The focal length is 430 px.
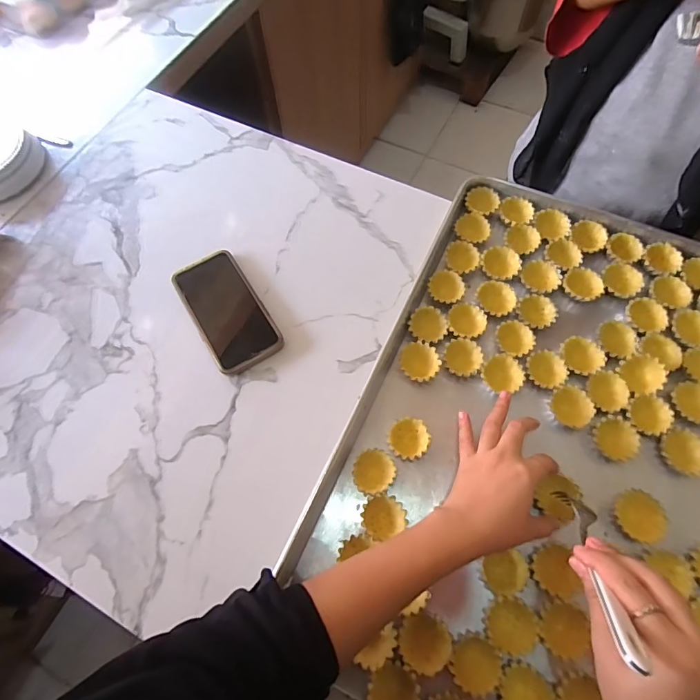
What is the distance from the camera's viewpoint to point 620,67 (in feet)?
1.549

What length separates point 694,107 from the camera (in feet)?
1.441

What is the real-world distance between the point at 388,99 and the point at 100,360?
56.23 inches

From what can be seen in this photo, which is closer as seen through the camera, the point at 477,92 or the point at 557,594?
the point at 557,594

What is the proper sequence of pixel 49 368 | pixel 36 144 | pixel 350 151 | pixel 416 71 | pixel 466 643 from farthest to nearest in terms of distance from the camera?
pixel 416 71
pixel 350 151
pixel 36 144
pixel 49 368
pixel 466 643

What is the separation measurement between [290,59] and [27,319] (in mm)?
800

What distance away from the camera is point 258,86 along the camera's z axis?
921mm

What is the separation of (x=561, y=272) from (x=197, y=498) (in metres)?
0.484

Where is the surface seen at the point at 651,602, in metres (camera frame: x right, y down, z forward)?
(0.183, 0.153, 0.259)

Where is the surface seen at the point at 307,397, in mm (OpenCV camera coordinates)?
(-47, 52, 470)

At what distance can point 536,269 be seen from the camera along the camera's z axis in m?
0.520

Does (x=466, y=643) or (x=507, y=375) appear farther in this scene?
(x=507, y=375)

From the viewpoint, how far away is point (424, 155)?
5.135ft

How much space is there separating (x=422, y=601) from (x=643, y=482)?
0.255 m

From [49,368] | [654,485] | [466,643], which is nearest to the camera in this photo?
[466,643]

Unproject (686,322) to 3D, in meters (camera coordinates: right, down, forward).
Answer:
(0.386, -0.032, 0.489)

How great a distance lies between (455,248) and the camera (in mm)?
532

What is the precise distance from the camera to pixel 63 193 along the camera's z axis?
594mm

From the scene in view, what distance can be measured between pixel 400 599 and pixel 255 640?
11.0cm

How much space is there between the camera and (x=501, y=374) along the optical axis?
472 millimetres

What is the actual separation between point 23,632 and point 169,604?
3.111ft

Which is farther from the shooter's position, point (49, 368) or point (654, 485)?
point (49, 368)

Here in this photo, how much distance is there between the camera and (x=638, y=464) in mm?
440
